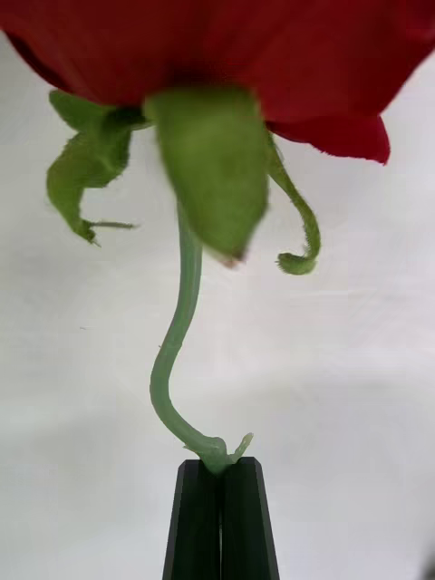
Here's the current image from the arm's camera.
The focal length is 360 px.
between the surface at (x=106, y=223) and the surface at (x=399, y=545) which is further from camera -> surface at (x=399, y=545)
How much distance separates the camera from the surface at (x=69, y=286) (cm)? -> 14.7
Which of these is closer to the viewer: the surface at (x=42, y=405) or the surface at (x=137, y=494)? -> surface at (x=42, y=405)
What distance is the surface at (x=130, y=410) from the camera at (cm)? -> 17.4
